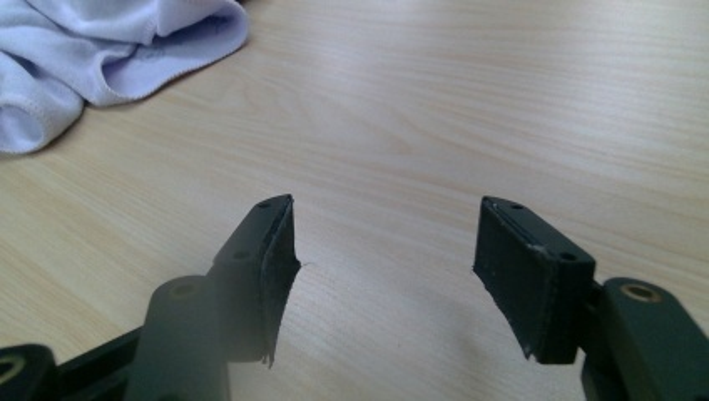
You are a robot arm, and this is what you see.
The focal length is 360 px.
Give the depth of the point at (67, 281) relative to the camera. Use m. Answer in JSON. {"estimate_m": 0.171}
Would the point at (204, 171) be farther from the viewpoint than the point at (365, 209)? Answer in JSON. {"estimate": true}
Compute the depth difference, the point at (19, 77) minus the point at (146, 239). Use m. Answer in JSON. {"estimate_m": 0.045}
